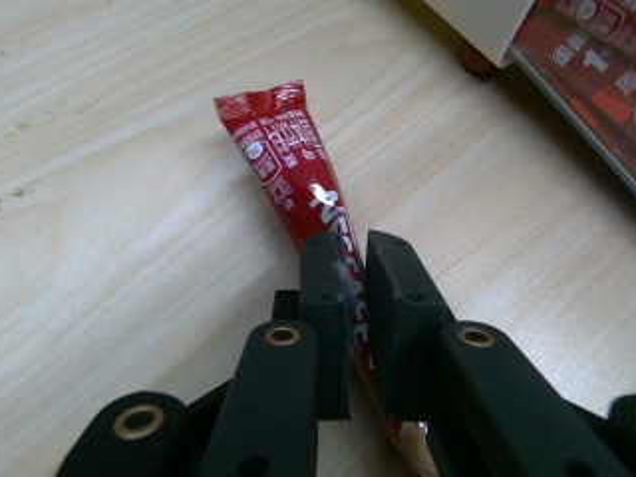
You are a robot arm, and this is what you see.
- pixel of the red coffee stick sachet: (291, 167)
